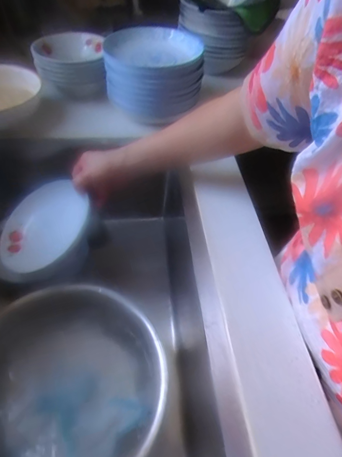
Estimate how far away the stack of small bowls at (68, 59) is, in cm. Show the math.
Endpoints: (33, 59), (103, 59)
Real size: about 14.0 cm
Apparent size = 103 - 33 = 70 px
Focal length: about 310 px
Depth = focal length * real size / apparent size = 310 * 14.0 / 70 = 62.0 cm
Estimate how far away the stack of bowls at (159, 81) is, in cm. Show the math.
Endpoints: (106, 75), (203, 75)
Real size: about 18.1 cm
Apparent size = 203 - 106 = 97 px
Depth = focal length * real size / apparent size = 310 * 18.1 / 97 = 57.8 cm
